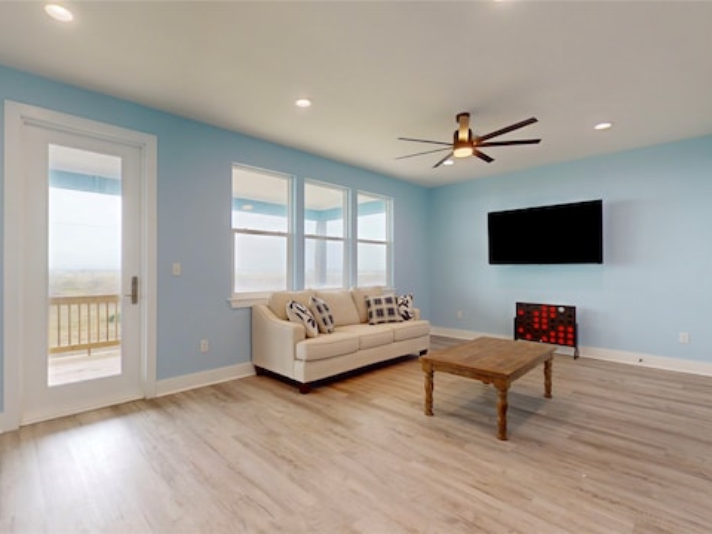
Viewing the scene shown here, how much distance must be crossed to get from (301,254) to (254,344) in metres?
1.27

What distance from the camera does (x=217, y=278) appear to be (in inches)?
152

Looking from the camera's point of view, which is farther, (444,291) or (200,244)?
(444,291)

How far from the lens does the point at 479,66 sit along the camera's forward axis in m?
2.84

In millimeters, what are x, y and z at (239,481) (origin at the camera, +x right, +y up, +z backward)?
(-651, -1187, -2071)

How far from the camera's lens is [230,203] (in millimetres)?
4001

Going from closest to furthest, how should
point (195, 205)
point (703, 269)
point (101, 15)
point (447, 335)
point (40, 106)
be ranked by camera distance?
point (101, 15) < point (40, 106) < point (195, 205) < point (703, 269) < point (447, 335)

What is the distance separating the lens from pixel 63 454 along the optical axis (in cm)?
226

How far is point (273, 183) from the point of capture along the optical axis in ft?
14.9

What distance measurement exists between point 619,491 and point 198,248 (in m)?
3.62

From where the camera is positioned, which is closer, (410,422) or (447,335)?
(410,422)

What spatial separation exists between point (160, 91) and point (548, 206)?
496 cm

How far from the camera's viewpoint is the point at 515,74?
2989 mm

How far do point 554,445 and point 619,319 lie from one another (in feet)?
10.6

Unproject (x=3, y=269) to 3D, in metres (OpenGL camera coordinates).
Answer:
(-2.54, -0.02, -2.55)

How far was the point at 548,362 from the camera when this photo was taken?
11.6 ft

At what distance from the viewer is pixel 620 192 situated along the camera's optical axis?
511 centimetres

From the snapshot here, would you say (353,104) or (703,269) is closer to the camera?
(353,104)

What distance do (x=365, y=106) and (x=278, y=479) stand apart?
3012mm

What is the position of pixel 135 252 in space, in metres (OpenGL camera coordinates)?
(-2.00, 0.13, -3.30)

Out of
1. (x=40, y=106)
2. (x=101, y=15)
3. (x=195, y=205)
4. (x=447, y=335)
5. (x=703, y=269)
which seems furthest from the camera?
(x=447, y=335)

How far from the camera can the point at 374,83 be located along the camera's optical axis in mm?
3054

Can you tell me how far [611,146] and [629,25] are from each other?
2796mm
